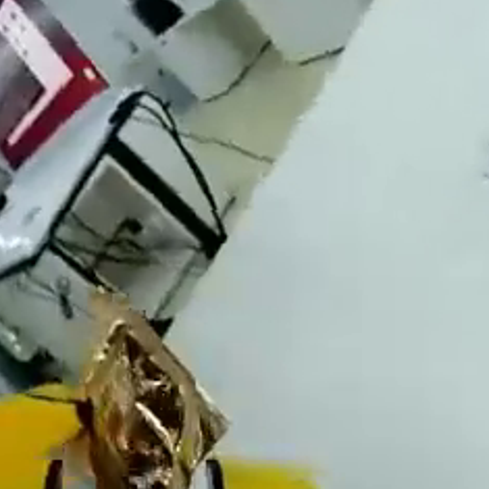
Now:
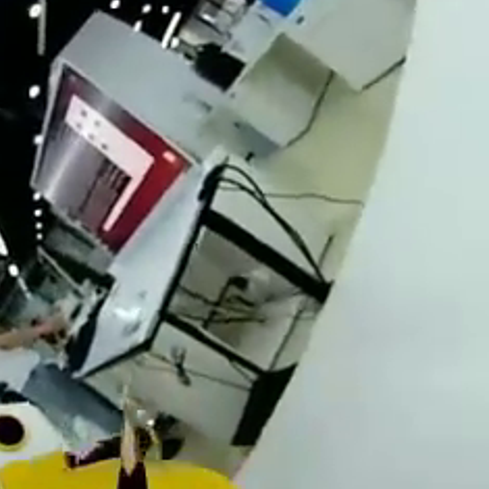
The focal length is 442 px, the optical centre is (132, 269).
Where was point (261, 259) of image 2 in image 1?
[160, 199]
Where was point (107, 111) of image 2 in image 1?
[38, 18]
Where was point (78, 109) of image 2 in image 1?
[8, 11]
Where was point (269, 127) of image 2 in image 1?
[192, 80]
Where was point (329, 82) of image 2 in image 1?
[264, 50]
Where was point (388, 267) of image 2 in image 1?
[291, 225]
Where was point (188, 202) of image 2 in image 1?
[97, 124]
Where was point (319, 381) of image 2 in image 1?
[203, 324]
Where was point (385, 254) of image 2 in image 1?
[291, 213]
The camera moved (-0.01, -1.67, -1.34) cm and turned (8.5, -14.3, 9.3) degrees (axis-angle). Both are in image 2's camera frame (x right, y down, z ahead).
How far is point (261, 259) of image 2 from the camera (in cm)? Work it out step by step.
Same point in image 1: (160, 199)
Lens distortion: small
With the camera's turn undone = (160, 199) rotated by (-8.5, 14.3, -9.3) degrees = (267, 251)
Parallax in y = 251 − 259 = -8 px, too small to triangulate
Estimated depth ≈ 77.6 cm
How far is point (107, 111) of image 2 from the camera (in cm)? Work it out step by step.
Same point in image 1: (38, 18)
Lens distortion: too large to triangulate
Estimated depth ≈ 56.9 cm
